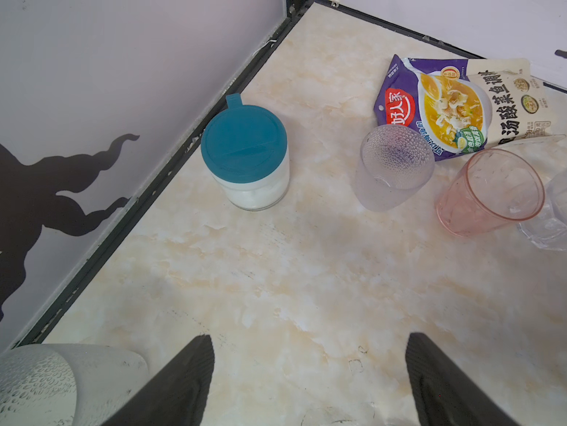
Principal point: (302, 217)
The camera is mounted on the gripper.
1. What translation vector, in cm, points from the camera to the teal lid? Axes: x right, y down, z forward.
(-6.3, -6.0, 24.0)
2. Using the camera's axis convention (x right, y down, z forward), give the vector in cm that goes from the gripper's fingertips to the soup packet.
(23.4, -18.8, 25.2)
